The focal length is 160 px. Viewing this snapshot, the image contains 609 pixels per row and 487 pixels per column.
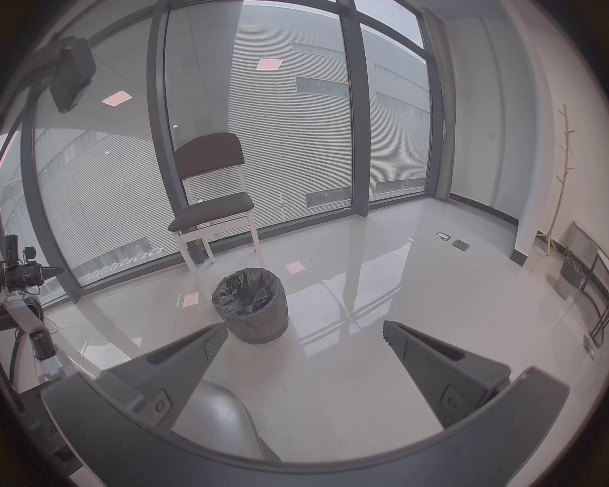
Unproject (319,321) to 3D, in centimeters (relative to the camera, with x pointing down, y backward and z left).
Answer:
(32.8, -66.0, -6.5)

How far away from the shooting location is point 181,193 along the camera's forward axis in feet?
2.922

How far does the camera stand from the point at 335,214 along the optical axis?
148.3cm

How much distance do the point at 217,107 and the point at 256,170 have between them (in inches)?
20.85

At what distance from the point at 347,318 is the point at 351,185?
1.272m

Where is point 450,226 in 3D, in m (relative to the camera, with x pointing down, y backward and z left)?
(-0.170, -1.252, -1.416)

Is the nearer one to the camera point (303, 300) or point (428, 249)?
point (303, 300)

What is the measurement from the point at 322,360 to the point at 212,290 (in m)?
0.702

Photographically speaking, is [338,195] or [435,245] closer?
[435,245]

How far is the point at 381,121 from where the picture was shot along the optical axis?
1.341 m

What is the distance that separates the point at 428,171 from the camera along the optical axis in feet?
6.369

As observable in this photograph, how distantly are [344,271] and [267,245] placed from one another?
0.610 m

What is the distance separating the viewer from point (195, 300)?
2.575 feet

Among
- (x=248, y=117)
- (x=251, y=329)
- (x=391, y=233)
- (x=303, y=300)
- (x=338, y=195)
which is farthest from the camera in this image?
(x=338, y=195)

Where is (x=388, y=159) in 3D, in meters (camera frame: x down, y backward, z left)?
(-0.936, -1.583, -0.942)

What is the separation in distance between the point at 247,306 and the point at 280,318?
0.163m

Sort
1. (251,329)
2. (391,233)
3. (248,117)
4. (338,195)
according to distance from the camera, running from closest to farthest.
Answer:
(251,329), (248,117), (391,233), (338,195)

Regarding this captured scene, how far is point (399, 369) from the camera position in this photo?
0.439 metres

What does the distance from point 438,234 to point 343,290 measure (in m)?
1.065

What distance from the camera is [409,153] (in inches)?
65.77

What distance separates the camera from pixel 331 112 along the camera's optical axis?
1.134 m

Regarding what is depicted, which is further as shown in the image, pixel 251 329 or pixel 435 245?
pixel 435 245

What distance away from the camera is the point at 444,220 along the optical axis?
4.525 feet
